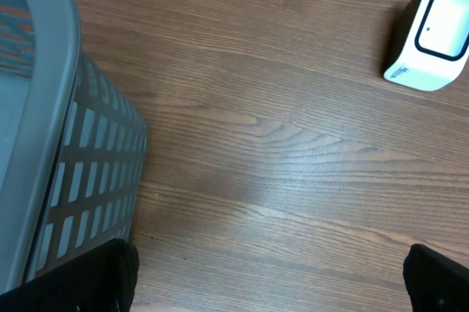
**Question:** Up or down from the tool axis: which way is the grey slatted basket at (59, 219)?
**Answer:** down

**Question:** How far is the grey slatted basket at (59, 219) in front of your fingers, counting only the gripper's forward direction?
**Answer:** about 6.4 centimetres

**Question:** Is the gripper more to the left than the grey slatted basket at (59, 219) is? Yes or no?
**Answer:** no

